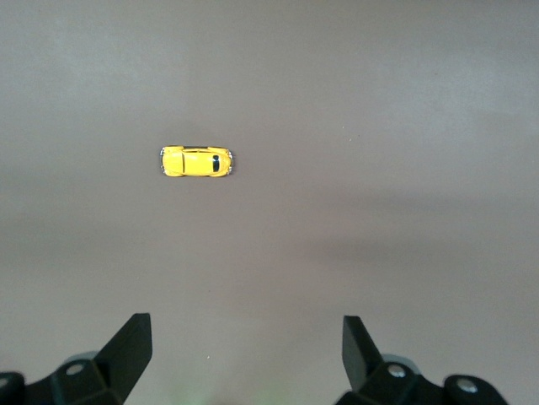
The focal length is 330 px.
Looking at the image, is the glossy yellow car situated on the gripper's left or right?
left
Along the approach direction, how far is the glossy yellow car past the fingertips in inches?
about 13.7 inches
